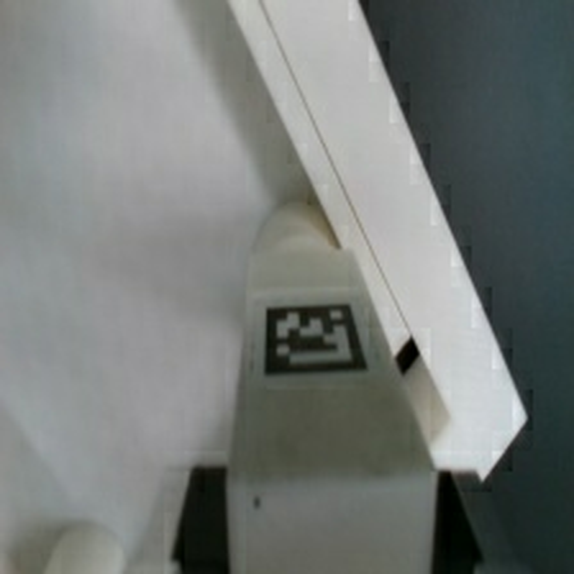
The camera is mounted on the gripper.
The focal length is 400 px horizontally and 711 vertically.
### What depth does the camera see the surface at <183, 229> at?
15.0cm

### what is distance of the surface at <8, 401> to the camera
15.9cm

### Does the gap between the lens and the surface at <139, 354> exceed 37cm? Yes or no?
No

